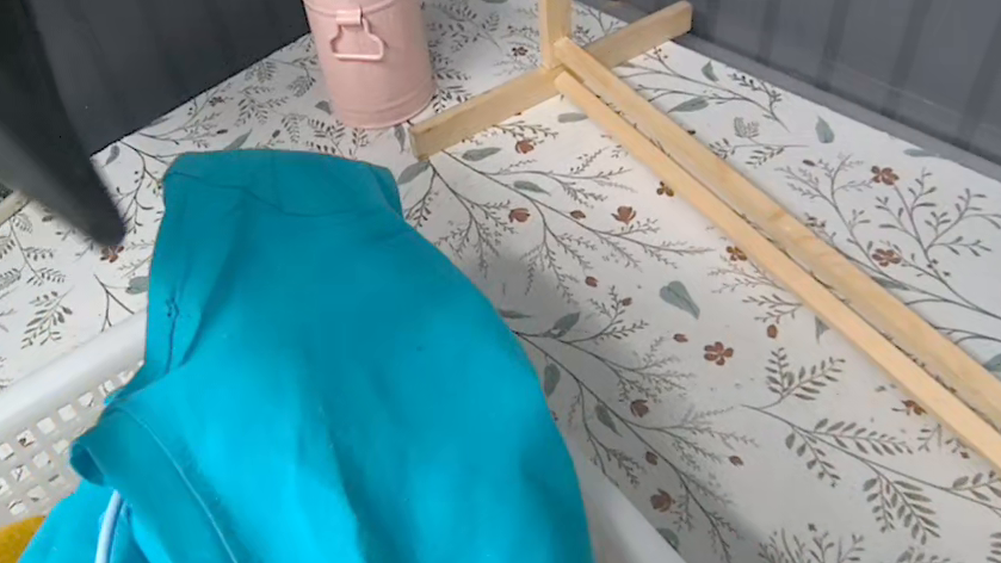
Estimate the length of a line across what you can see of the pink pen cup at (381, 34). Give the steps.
Actual span ≈ 8.5 cm
Edges: (316, 52), (423, 24)
Span in pixels = sqrt((423 - 316)^2 + (52 - 24)^2) = 111 px
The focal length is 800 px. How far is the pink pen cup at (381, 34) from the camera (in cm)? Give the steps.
Distance = focal length * actual span / span in pixels = 800 * 8.5 / 111 = 61.3 cm
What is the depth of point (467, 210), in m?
0.583
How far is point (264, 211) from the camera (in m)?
0.317
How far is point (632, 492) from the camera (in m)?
0.427
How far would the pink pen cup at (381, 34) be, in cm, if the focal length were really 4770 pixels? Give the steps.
Distance = focal length * actual span / span in pixels = 4770 * 8.5 / 111 = 365.3 cm
